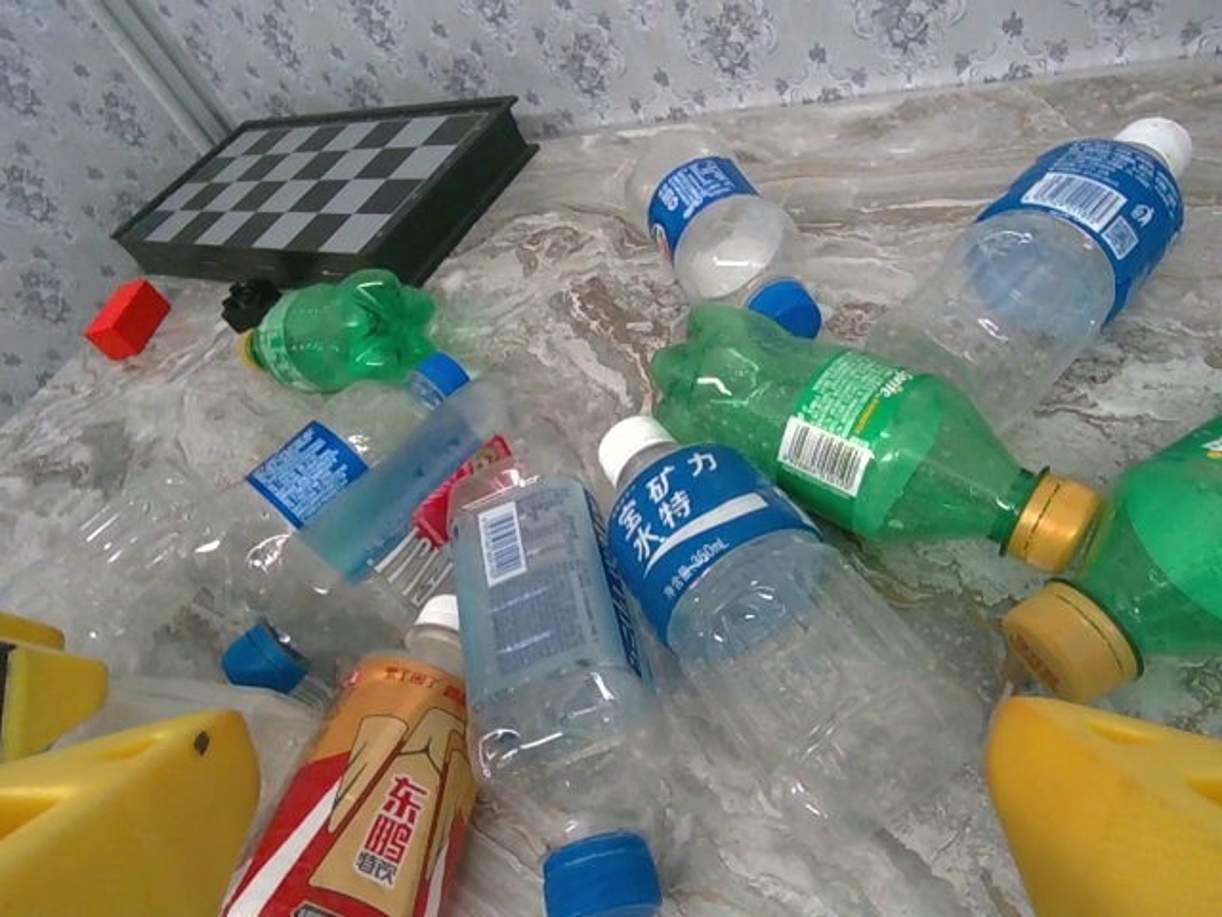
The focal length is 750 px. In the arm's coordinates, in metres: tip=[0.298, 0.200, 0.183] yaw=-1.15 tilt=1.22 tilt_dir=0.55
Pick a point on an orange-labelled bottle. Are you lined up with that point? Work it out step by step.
Orange-labelled bottle: pixel (365, 822)
Going straight down, the gripper lands: below the picture
Gap right in the picture: about -0.114 m
Gap up in the picture: about 0.032 m
Picture right, in the arm's axes = (cos(yaw), sin(yaw)) = (cos(-1.15), sin(-1.15)) = (0.408, -0.913)
Picture up, in the arm's axes = (-sin(yaw), cos(yaw)) = (0.913, 0.408)
Move = gap right * picture right + gap up * picture up = -0.114 * (0.408, -0.913) + 0.032 * (0.913, 0.408) = (-0.017, 0.117) m
New position = tip + move = (0.298, 0.200) + (-0.017, 0.117) = (0.281, 0.317) m
Length of the move = sqrt((-0.017)^2 + 0.117^2) = 0.118 m
Lined up (within 0.02 m)? 0.118 >= 0.02, so no
